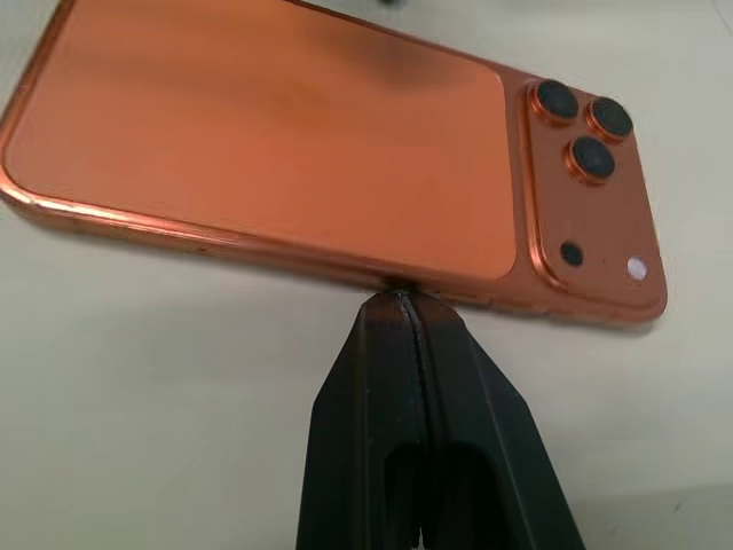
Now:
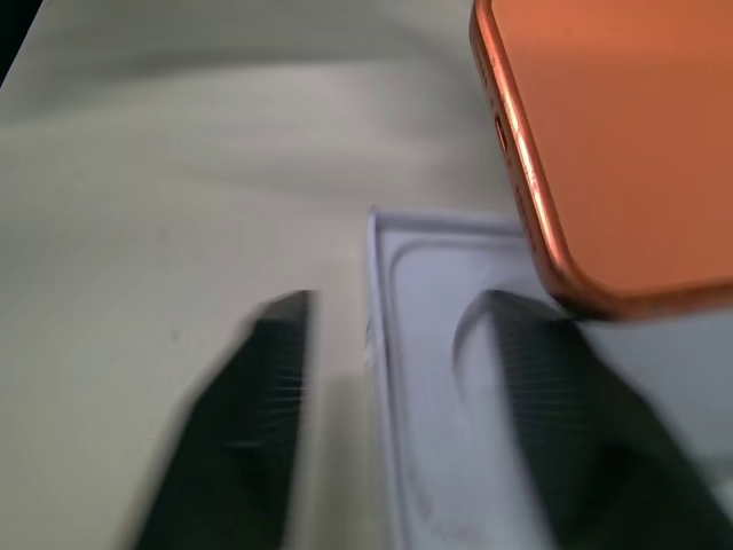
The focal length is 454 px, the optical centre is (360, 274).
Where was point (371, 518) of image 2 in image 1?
out of view
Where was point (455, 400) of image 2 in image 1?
out of view
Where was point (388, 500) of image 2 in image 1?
out of view
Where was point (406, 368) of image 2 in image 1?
out of view
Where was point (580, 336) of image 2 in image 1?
on the gripper
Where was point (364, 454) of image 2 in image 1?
out of view
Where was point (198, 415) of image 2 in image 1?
on the gripper
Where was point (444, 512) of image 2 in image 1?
out of view
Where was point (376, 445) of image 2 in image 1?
out of view
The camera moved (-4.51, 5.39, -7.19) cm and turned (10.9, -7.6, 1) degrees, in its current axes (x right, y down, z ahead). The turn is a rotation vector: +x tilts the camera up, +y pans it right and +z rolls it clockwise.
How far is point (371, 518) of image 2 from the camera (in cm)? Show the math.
Same point in image 1: out of view, so can't triangulate
Depth ≈ 9.5 cm
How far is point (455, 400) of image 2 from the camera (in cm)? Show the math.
Same point in image 1: out of view, so can't triangulate
Depth ≈ 11.0 cm
